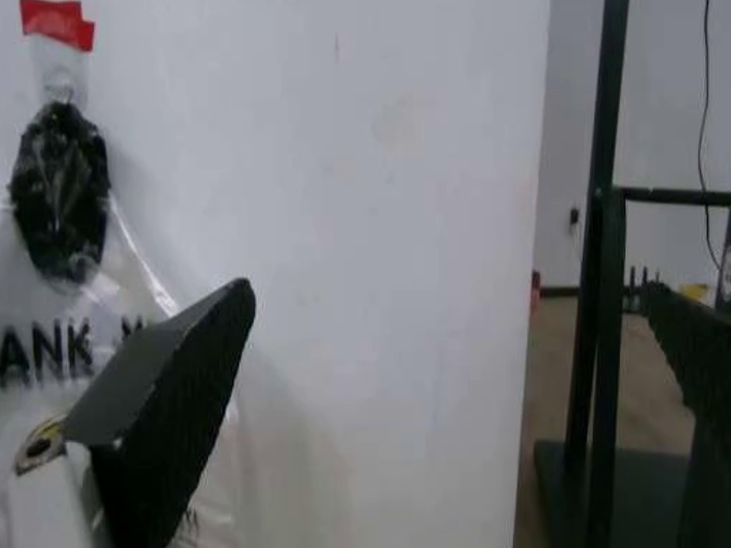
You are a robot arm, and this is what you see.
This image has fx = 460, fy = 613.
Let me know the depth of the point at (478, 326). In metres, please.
Around 0.566 metres
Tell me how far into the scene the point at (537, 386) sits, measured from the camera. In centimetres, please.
Around 169.5 centimetres
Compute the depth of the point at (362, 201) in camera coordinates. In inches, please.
Around 20.6 inches
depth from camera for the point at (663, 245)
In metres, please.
Around 2.763 metres
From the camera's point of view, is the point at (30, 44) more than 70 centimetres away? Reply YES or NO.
NO
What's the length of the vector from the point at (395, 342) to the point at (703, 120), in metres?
Around 2.671 metres
